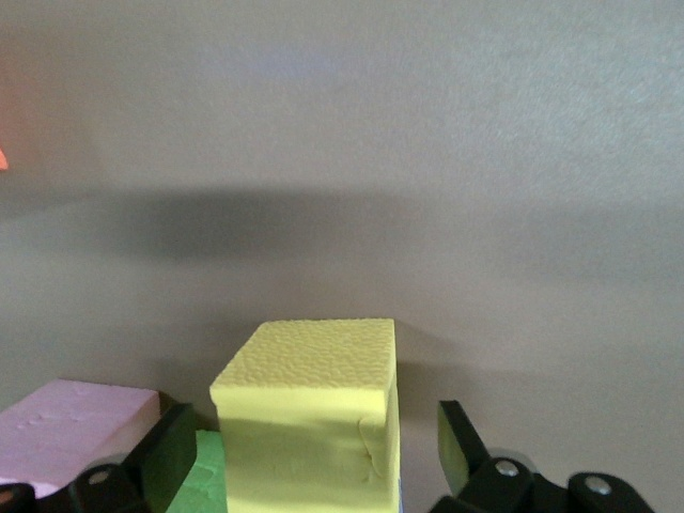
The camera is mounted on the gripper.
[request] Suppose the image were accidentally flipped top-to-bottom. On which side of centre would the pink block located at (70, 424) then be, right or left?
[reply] left
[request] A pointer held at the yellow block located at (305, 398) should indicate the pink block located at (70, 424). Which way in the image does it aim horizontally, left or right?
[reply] left
